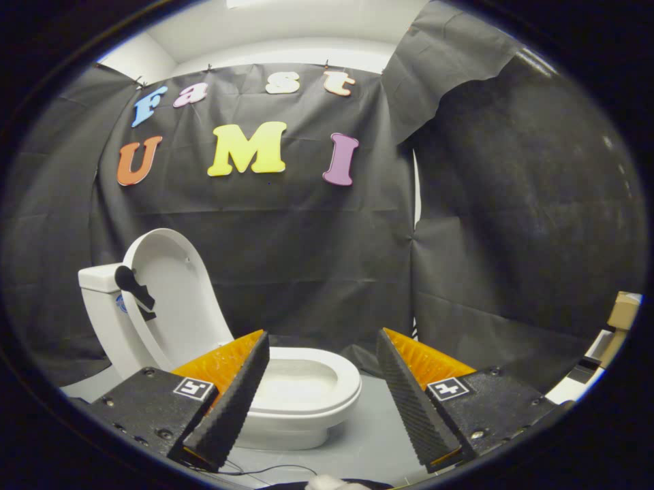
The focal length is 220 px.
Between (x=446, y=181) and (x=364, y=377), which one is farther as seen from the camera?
(x=364, y=377)

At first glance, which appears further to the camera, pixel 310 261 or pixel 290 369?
pixel 310 261

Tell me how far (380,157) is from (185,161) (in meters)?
1.03

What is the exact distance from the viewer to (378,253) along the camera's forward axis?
109.4 cm

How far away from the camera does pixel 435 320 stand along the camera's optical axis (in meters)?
0.76

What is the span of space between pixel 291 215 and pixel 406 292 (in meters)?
0.71

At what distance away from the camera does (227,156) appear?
94.9 cm

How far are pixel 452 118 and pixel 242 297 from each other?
1335mm

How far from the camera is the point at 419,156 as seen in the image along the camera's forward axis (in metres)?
0.86

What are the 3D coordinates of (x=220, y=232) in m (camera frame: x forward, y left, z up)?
(1.007, 0.533, 0.074)

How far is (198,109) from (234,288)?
1213 millimetres

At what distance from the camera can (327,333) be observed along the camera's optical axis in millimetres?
1149

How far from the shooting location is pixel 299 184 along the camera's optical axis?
1040mm

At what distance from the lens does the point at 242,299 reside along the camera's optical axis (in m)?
1.07

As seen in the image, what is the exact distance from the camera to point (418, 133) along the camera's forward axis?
2.697 ft

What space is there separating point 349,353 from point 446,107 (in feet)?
4.70

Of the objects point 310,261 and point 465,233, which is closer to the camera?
point 465,233

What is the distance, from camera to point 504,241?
1.596 ft

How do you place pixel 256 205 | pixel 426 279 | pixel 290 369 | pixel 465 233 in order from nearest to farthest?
pixel 290 369, pixel 465 233, pixel 426 279, pixel 256 205

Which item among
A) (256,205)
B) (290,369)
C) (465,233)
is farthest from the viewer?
(256,205)

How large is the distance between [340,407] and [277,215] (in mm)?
942

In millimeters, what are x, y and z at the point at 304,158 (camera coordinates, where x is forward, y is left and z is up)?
(1019, 114, 500)

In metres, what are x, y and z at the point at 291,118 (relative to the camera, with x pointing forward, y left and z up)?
(0.960, 0.188, 0.763)
